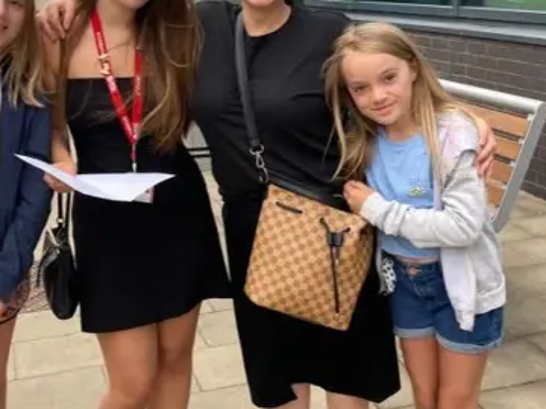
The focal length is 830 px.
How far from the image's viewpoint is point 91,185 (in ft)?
6.35

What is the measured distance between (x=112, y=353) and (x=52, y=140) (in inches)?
24.6

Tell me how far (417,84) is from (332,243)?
0.45 meters

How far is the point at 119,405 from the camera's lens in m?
2.35

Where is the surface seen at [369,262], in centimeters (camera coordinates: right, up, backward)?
(24, -15, -216)

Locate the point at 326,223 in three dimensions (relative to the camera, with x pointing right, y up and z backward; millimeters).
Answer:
(132, -46, -2088)

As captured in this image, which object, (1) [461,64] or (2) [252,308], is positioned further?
(1) [461,64]

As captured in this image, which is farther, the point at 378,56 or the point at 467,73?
the point at 467,73

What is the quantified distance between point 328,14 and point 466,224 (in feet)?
2.19

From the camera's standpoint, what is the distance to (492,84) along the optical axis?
6075 mm

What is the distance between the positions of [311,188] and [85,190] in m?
0.58

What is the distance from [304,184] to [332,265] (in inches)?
8.8

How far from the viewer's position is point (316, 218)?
82.2 inches

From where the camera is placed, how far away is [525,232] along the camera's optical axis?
16.9ft

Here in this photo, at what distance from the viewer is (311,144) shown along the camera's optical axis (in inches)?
84.5

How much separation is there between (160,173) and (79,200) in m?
0.25

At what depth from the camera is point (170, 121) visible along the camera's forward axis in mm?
2116

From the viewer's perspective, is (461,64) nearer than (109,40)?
No

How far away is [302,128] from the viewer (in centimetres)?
212

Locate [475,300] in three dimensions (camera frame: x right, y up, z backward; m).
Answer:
(0.49, -0.23, -2.08)

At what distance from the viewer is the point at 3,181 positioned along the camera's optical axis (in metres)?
2.01
